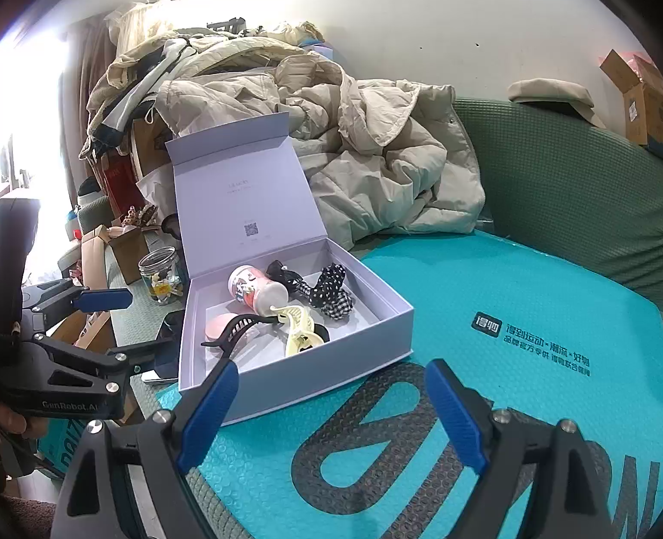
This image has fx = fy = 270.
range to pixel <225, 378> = 0.094 m
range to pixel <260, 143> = 0.440 m
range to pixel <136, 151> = 0.496 m
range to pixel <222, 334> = 0.272 m
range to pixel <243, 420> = 0.209 m
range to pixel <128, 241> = 0.452 m
